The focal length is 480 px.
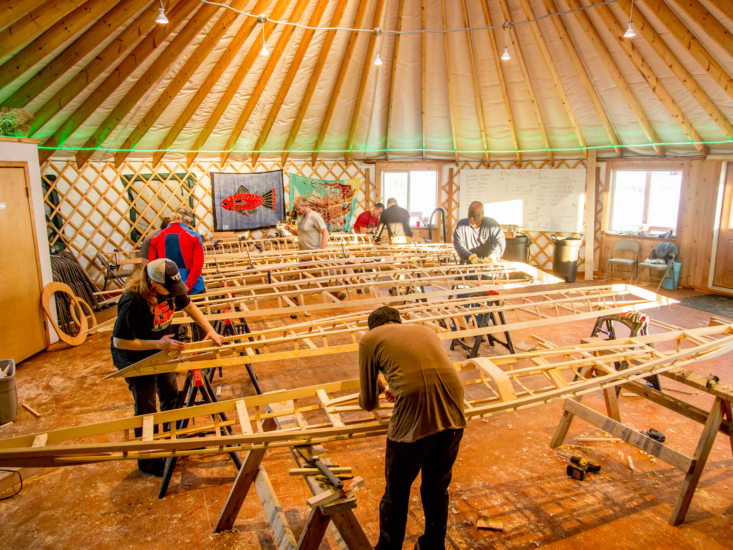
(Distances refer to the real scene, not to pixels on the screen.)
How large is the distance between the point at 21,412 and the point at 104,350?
1.39 meters

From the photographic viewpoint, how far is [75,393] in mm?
4081

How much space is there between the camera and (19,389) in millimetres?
4155

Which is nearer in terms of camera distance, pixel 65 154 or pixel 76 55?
pixel 76 55

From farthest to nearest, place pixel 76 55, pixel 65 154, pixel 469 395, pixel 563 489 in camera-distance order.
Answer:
pixel 65 154 > pixel 76 55 > pixel 469 395 > pixel 563 489

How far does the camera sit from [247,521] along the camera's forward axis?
255 cm

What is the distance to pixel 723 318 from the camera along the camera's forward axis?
221 inches

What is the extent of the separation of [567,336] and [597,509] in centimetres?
295

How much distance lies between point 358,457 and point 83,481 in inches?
65.2

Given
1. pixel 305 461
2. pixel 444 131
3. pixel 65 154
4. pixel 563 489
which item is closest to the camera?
pixel 305 461

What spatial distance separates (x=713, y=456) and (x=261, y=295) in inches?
135

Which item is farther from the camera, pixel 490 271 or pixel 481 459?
pixel 490 271

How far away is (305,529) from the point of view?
1.84 m

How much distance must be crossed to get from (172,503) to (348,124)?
23.9ft

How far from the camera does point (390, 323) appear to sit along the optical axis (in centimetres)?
213

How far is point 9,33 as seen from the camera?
412cm

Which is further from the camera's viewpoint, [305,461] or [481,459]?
[481,459]

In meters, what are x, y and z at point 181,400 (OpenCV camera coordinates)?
(-1.08, 0.73, 2.83)

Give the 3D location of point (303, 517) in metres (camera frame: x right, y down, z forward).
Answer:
(-0.33, 1.28, 2.55)

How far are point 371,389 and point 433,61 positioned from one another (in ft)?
20.7

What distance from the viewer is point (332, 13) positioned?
19.6ft

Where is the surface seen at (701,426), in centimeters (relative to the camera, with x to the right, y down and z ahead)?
(242, 109, 346)

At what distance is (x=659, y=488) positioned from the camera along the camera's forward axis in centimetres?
276
